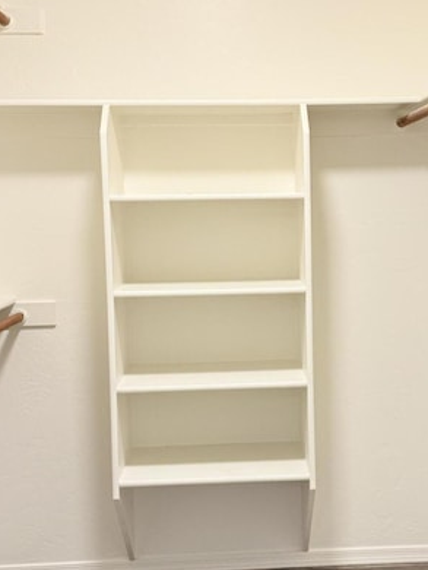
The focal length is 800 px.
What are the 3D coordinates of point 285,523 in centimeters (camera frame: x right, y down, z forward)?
(27, 90, 301)

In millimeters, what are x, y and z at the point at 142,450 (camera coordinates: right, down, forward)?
(-254, 599, 2927)

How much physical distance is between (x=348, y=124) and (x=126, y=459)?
4.68ft

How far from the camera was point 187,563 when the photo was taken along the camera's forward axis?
3021 mm

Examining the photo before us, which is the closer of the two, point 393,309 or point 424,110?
point 424,110

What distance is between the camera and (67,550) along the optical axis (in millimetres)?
3036

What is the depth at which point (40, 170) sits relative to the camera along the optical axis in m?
2.91

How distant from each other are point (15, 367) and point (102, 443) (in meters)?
0.42

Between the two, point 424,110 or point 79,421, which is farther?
point 79,421

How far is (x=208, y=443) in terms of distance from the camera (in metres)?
2.97

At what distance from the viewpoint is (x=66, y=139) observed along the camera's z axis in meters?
2.89

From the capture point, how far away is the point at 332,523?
3012 mm

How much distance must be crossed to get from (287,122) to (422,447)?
1.32 meters

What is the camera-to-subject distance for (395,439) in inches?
117

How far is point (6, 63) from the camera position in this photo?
2894 mm

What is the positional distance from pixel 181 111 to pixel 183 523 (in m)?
1.51

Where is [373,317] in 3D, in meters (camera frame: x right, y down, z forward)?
(0.59, 0.12, 2.93)

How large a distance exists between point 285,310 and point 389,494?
0.81m

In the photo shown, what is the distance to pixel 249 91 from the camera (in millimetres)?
2878

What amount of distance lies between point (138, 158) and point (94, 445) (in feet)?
3.46
